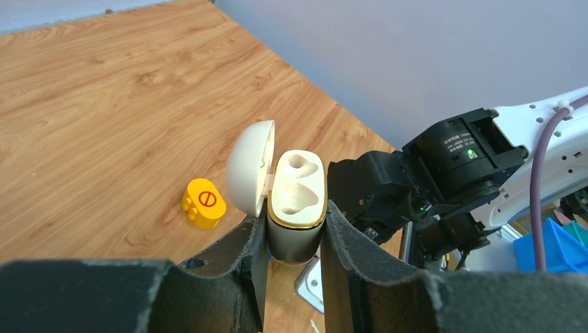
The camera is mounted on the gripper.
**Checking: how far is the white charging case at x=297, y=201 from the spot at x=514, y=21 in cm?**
About 74 centimetres.

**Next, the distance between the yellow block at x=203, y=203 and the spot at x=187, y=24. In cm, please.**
Close to 47 centimetres.

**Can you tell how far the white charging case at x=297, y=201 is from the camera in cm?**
Roughly 11 centimetres from the viewpoint.

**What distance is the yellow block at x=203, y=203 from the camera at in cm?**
Looks like 39 centimetres.

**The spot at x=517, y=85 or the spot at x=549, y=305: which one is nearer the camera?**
That would be the spot at x=549, y=305.

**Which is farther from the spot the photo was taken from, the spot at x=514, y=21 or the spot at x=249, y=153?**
Looks like the spot at x=514, y=21.

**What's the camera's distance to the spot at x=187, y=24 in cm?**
I'd estimate 66 centimetres.

